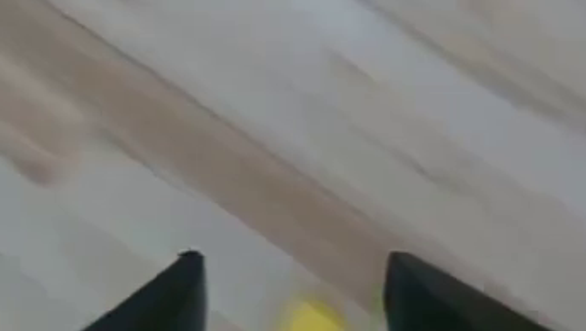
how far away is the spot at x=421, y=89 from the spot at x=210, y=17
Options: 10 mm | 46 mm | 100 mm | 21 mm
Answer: 100 mm
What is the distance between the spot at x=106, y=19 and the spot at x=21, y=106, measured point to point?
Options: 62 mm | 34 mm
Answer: 62 mm
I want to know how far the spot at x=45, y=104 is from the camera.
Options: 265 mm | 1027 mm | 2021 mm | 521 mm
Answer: 265 mm
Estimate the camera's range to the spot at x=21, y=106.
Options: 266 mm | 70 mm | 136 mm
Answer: 266 mm
